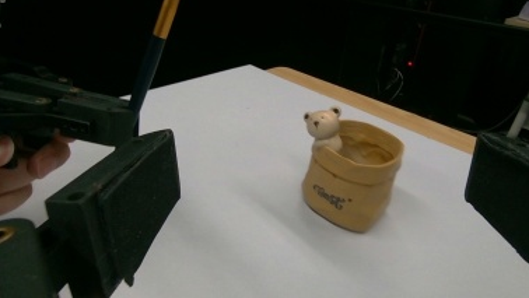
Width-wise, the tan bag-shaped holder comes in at 7.1 cm.
